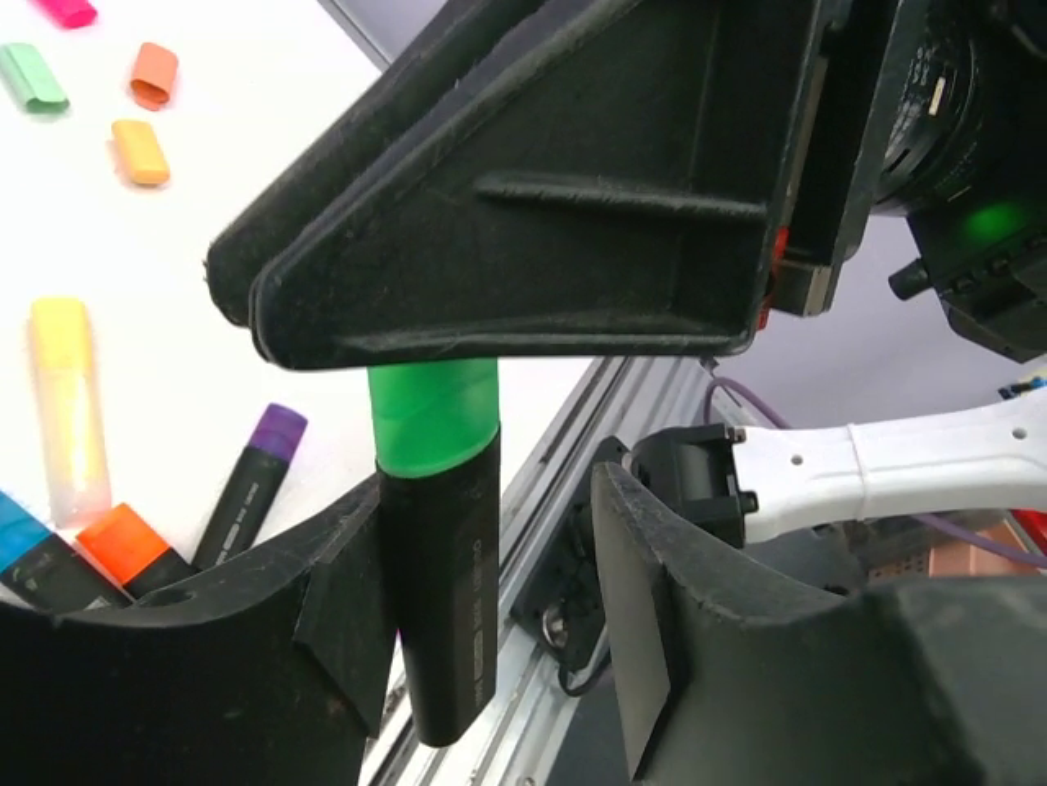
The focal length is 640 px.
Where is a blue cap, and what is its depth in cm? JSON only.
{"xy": [23, 533], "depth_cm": 28.4}
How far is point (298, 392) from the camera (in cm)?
41.2
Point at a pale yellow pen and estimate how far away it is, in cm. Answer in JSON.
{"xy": [59, 326], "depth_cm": 32.4}
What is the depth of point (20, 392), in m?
0.317
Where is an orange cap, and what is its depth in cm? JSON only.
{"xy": [121, 541], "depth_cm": 30.7}
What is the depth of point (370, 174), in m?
0.084
